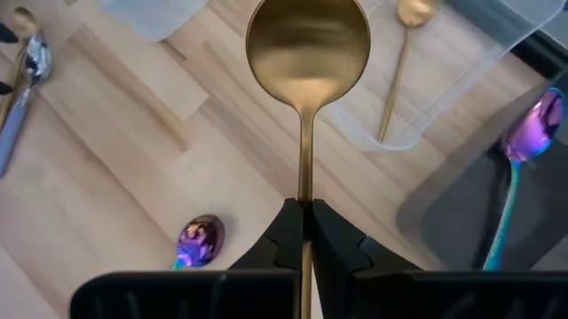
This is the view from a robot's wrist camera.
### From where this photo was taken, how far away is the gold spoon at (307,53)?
Its depth is about 10.1 cm.

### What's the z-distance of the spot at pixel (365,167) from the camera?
29.1 cm or so.

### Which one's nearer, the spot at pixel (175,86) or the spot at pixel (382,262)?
That's the spot at pixel (382,262).

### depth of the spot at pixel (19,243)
Roughly 30.7 cm from the viewpoint.

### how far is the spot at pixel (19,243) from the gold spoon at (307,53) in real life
Estimated: 37.8 cm.

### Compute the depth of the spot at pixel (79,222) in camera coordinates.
Depth: 30.6 cm.

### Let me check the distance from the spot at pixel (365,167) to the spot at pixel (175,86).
About 22.1 cm, straight-line.

